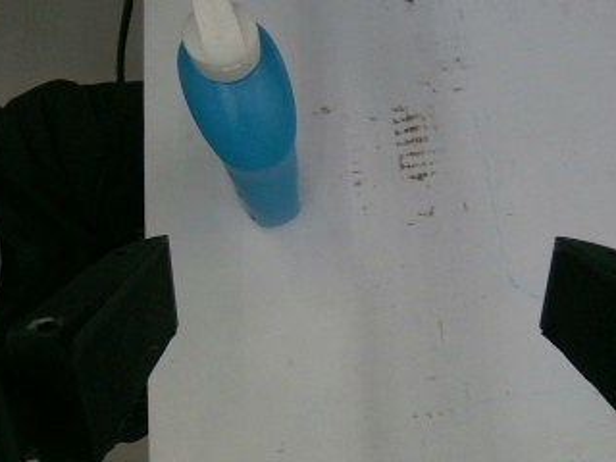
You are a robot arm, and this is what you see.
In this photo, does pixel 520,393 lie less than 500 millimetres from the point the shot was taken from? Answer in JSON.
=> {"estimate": true}
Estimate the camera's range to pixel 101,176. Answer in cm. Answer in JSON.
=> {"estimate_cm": 45.8}
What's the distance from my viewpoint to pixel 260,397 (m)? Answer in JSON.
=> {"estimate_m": 0.329}
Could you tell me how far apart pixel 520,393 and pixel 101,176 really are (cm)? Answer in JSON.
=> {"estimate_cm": 45.7}
